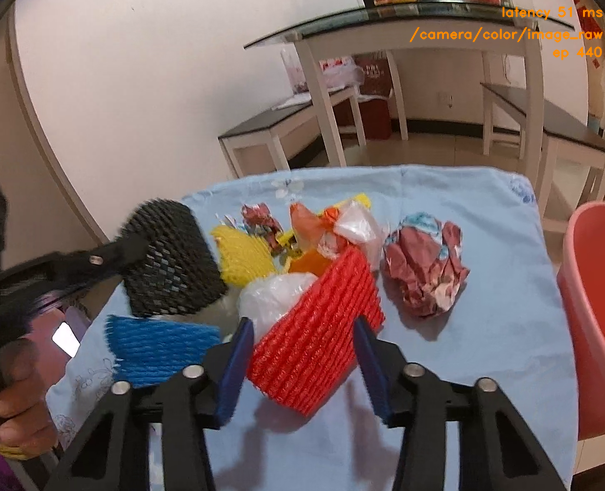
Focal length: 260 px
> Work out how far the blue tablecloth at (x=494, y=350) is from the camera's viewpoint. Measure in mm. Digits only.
120
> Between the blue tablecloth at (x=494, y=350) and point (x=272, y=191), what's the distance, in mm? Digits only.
310
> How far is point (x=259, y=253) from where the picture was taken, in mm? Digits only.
209
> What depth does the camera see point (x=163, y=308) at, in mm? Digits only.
148
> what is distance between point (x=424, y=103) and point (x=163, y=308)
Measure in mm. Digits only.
1892
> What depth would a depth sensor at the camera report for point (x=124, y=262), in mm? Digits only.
138
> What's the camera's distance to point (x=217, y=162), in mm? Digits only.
1079
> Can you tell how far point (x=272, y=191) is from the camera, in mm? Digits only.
343
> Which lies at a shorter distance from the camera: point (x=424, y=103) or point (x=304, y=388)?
point (x=304, y=388)
